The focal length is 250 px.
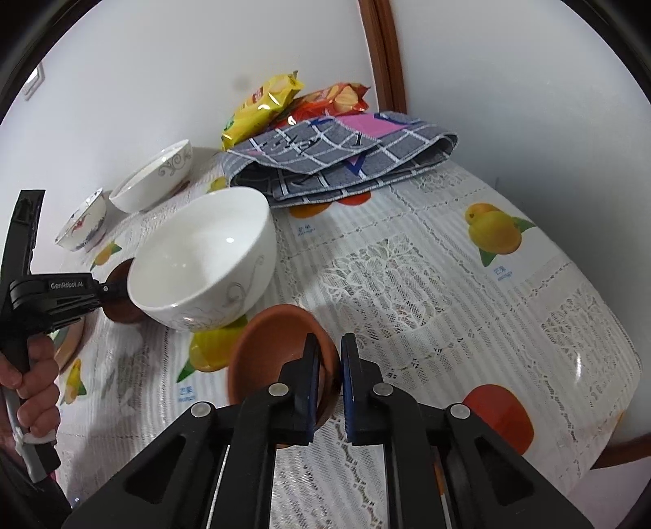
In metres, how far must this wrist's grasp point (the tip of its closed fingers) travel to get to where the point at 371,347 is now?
0.028

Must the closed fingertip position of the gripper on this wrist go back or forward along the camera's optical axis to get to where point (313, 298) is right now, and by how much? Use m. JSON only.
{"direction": "forward", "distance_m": 0.046}

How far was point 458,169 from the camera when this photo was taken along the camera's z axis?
248mm

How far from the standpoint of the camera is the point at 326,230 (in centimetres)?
21.7

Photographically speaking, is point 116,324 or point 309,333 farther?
point 116,324

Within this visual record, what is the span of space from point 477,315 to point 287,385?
0.125m

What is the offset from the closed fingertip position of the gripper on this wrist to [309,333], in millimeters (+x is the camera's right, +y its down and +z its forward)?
(-11, -10, -13)

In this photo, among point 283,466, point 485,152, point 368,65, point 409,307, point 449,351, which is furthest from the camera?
point 368,65

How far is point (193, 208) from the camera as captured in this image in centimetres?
19.1

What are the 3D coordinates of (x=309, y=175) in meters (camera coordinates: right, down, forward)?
(-0.023, -0.107, 0.246)

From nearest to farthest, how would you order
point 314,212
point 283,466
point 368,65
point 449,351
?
point 283,466 < point 449,351 < point 314,212 < point 368,65

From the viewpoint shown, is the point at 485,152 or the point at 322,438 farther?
the point at 485,152

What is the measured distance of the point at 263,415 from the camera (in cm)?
6.5

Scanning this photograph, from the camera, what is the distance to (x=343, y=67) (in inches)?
16.42

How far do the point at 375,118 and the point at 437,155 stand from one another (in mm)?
116

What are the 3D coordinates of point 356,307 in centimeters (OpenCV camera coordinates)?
(1.7, 1.9, 16.3)

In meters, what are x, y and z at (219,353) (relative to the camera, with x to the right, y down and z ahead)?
(-0.078, 0.053, 0.159)

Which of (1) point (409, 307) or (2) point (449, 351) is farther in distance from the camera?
(1) point (409, 307)

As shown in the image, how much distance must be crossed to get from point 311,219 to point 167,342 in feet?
0.562

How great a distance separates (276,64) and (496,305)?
1.865 feet

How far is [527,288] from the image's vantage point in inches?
5.59

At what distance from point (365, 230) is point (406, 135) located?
0.135 meters

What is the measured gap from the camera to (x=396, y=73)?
40.5 cm

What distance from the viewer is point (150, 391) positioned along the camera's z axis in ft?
0.477

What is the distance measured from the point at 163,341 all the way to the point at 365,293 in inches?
6.76

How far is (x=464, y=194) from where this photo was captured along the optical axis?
0.714 feet

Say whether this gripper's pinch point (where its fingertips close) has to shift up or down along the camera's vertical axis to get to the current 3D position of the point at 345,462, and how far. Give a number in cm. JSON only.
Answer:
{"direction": "down", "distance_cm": 6.0}
